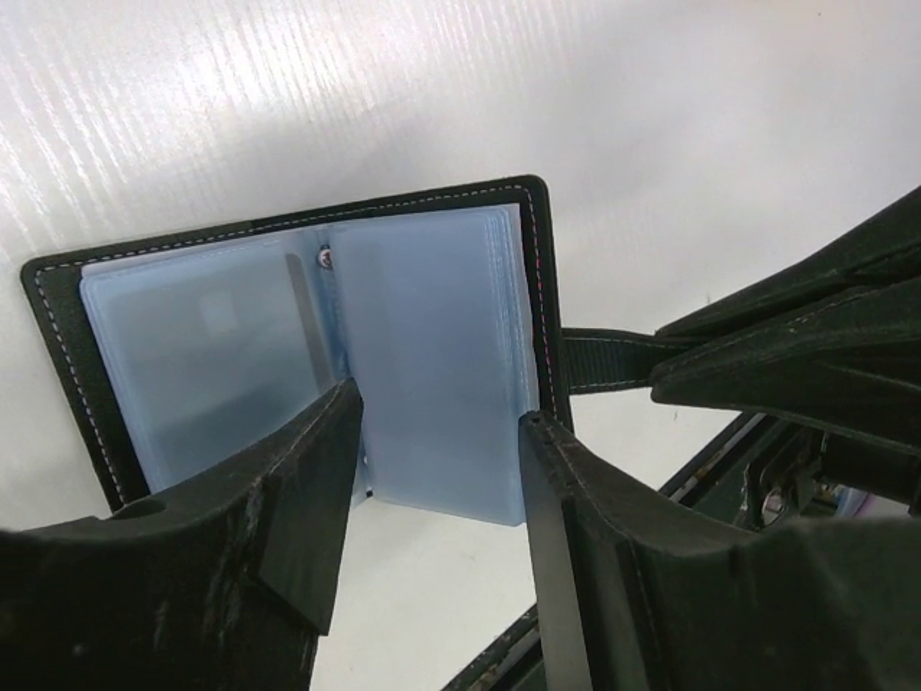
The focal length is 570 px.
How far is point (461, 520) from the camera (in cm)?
23.7
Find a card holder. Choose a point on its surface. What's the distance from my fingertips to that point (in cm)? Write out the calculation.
Where the fingertips would meet: pixel (440, 423), depth: about 14.9 cm
Card holder: pixel (193, 341), depth: about 15.6 cm
Forward = object depth - fingertip depth = 15.6 - 14.9 = 0.7 cm
Right of the fingertips: about -6.9 cm
Down from the fingertips: about -2.2 cm
Straight-line distance = sqrt(forward^2 + right^2 + down^2) = sqrt(0.7^2 + (-6.9)^2 + (-2.2)^2) = 7.3 cm
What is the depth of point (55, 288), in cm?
13.9
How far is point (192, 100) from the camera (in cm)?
15.5
